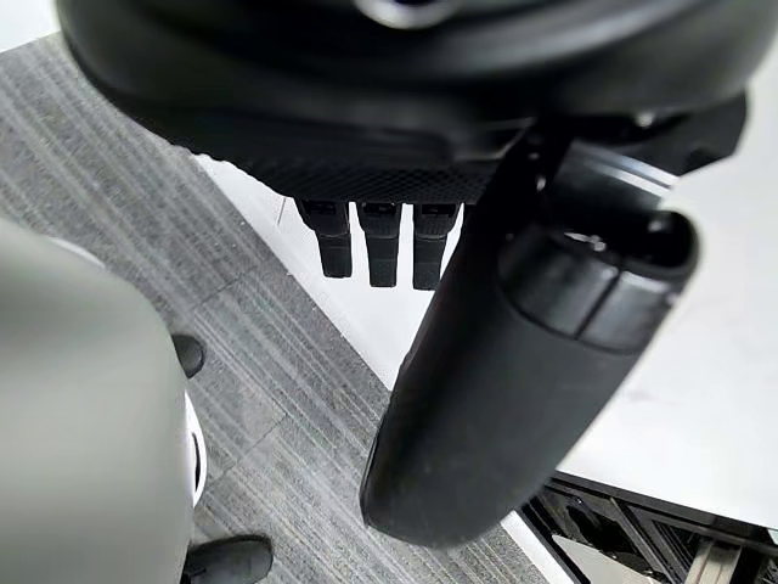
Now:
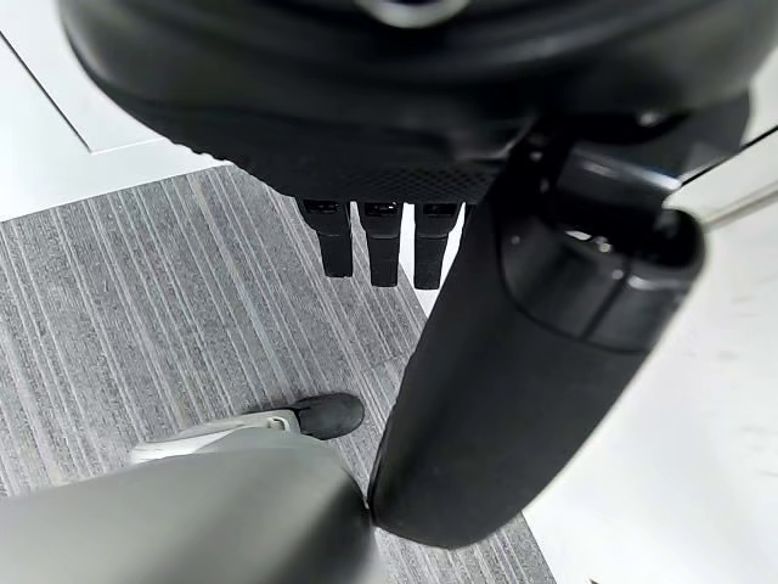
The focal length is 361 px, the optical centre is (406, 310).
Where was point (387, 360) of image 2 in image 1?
[217, 289]
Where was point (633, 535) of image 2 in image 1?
hidden
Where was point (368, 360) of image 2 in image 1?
[194, 294]
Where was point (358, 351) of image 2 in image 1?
[176, 286]
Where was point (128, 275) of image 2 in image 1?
out of view
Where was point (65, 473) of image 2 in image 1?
out of view
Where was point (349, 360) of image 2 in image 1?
[168, 299]
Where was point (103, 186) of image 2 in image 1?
out of view
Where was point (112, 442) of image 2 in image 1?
out of view
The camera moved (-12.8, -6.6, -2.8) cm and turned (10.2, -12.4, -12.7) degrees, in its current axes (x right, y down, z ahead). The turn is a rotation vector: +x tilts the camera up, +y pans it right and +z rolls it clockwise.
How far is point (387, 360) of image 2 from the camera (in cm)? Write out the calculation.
Match in image 1: (217, 289)
Lens distortion: small
With the camera's turn undone = (217, 289) rotated by (-10.2, 12.4, 12.7) degrees = (309, 323)
Parallax in x = 309 - 387 = -78 px
Pixels from centre = 309 - 406 = -97 px
Depth = (focal length * move right - pixels from centre * move ahead) / parallax = (361 * (-12.8) - (-97) * (-2.8)) / (-78) = (-4620.8 - 271.6) / (-78) = -4892.4 / (-78) = 62.7 cm
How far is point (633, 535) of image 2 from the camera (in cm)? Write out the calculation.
Match in image 1: hidden, so can't triangulate
Depth by eye ≈ 40.2 cm
